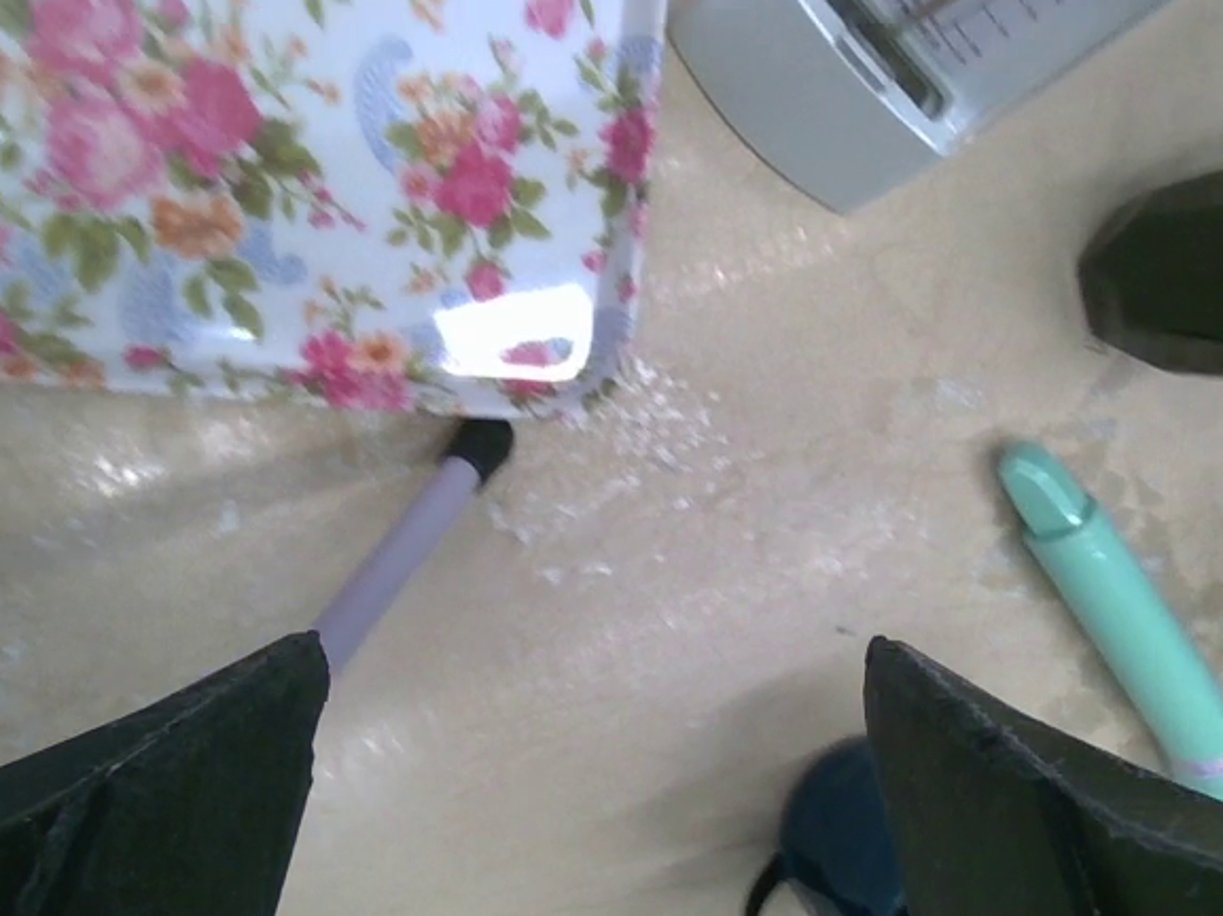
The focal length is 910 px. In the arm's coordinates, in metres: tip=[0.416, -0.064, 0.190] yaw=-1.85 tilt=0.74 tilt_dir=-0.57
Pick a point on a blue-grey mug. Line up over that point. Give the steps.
Blue-grey mug: pixel (831, 859)
Spot straight below the gripper: (482, 507)
Gap right in the image ≈ 0.120 m
Gap up in the image ≈ -0.127 m
Image right, in the arm's axes = (cos(yaw), sin(yaw)) = (cos(-1.85), sin(-1.85)) = (-0.276, -0.961)
Image up, in the arm's axes = (-sin(yaw), cos(yaw)) = (0.961, -0.276)
Move = gap right * image right + gap up * image up = 0.120 * (-0.276, -0.961) + (-0.127) * (0.961, -0.276) = (-0.155, -0.080) m
New position = tip + move = (0.416, -0.064) + (-0.155, -0.080) = (0.261, -0.144) m
Distance to move = sqrt((-0.155)^2 + (-0.080)^2) = 0.174 m
Lined up already (within 0.02 m)? 0.174 >= 0.02, so no
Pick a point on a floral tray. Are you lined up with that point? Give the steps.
Floral tray: pixel (215, 191)
Spot straight below the gripper: (482, 507)
Gap right in the image ≈ -0.080 m
Gap up in the image ≈ 0.099 m
Image right, in the arm's axes = (cos(yaw), sin(yaw)) = (cos(-1.85), sin(-1.85)) = (-0.276, -0.961)
Image up, in the arm's axes = (-sin(yaw), cos(yaw)) = (0.961, -0.276)
Move = gap right * image right + gap up * image up = -0.080 * (-0.276, -0.961) + 0.099 * (0.961, -0.276) = (0.117, 0.050) m
New position = tip + move = (0.416, -0.064) + (0.117, 0.050) = (0.533, -0.014) m
Distance to move = sqrt(0.117^2 + 0.050^2) = 0.127 m
Lined up (within 0.02 m)? 0.127 >= 0.02, so no
